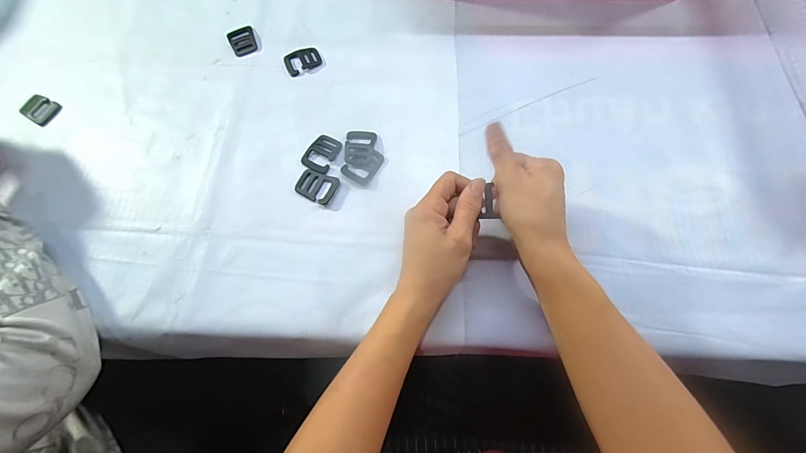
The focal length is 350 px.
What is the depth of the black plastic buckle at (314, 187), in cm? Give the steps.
Edges: (298, 179), (335, 195)
True size ≈ 4.2 cm
Apparent size = √((335 − 298)² + (195 − 179)²) = 40 px
Distance from the camera = focal length × true size ÷ apparent size = 350 × 4.2 ÷ 40 = 36.8 cm
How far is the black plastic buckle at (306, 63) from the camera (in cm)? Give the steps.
Edges: (285, 68), (320, 54)
True size ≈ 4.5 cm
Apparent size = √((320 − 285)² + (68 − 54)²) = 38 px
Distance from the camera = focal length × true size ÷ apparent size = 350 × 4.5 ÷ 38 = 41.4 cm
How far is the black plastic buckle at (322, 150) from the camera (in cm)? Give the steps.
Edges: (330, 136), (310, 169)
True size ≈ 4.2 cm
Apparent size = √((330 − 310)² + (169 − 136)²) = 39 px
Distance from the camera = focal length × true size ÷ apparent size = 350 × 4.2 ÷ 39 = 37.7 cm
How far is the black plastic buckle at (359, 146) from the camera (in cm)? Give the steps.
Edges: (360, 131), (360, 165)
True size ≈ 3.7 cm
Apparent size = 165 − 131 = 34 px
Distance from the camera = focal length × true size ÷ apparent size = 350 × 3.7 ÷ 34 = 38.1 cm
